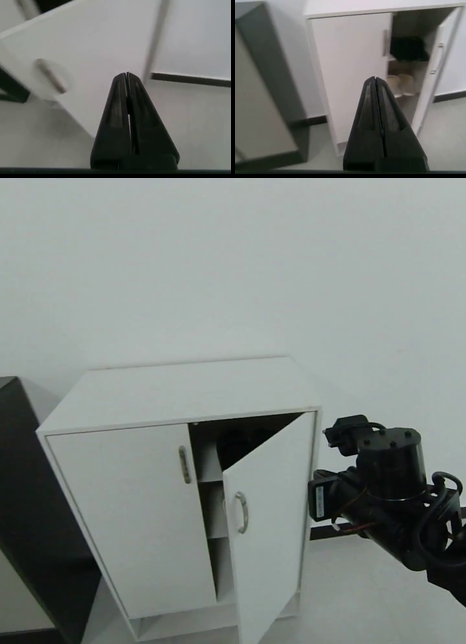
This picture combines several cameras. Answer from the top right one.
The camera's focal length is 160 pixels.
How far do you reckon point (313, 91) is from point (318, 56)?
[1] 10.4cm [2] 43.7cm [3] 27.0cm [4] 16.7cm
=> [2] 43.7cm
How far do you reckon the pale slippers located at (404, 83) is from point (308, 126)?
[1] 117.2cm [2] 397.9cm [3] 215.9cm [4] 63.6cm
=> [4] 63.6cm
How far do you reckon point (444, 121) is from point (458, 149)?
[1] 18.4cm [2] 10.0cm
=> [1] 18.4cm
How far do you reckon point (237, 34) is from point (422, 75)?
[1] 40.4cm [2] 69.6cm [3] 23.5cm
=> [2] 69.6cm
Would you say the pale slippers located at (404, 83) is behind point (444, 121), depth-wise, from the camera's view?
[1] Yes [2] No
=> [2] No
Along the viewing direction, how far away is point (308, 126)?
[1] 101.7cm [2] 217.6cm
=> [1] 101.7cm
